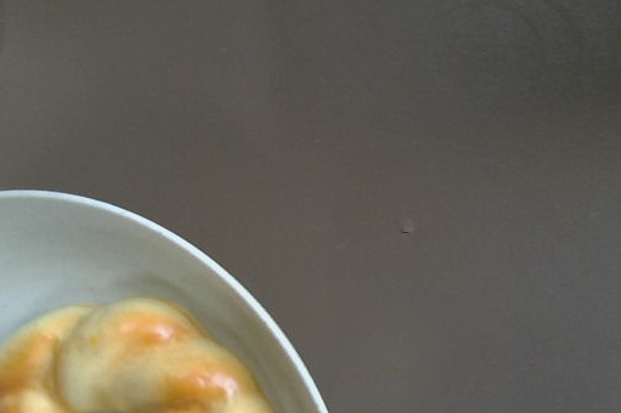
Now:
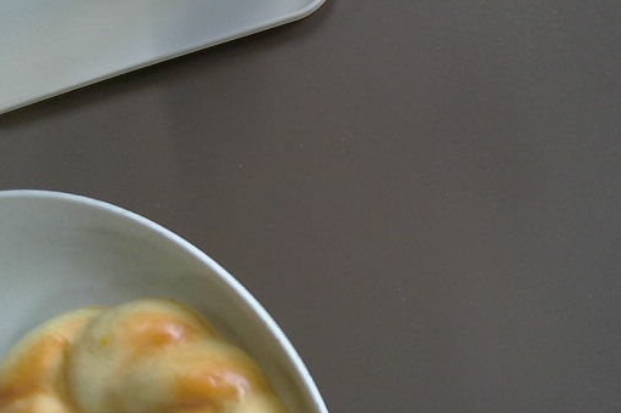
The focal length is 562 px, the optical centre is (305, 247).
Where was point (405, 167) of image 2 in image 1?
out of view
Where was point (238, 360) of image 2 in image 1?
moved
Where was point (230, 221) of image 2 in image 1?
out of view
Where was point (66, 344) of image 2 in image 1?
moved
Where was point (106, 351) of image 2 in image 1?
moved
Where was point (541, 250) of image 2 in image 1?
hidden
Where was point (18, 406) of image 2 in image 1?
moved
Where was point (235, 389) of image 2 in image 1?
moved
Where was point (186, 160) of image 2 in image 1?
out of view
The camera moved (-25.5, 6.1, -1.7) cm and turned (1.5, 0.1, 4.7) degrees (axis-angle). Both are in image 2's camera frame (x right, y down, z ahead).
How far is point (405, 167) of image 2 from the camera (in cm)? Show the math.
Same point in image 1: out of view, so can't triangulate
Estimated depth ~ 33.5 cm
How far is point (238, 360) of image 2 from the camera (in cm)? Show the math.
Same point in image 1: it moved, so can't triangulate
Estimated depth ~ 16.3 cm
